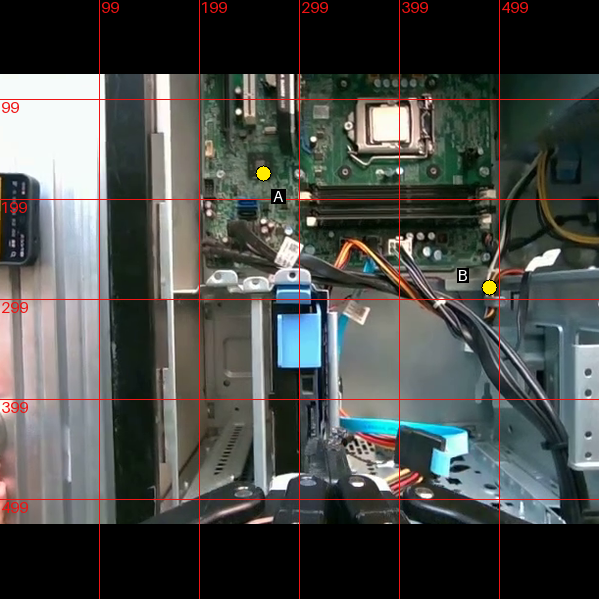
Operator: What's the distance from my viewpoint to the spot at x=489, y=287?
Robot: 30.9 centimeters
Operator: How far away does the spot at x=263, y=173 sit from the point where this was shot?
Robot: 32.5 centimeters
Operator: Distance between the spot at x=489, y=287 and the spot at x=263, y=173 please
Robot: 20.7 centimeters
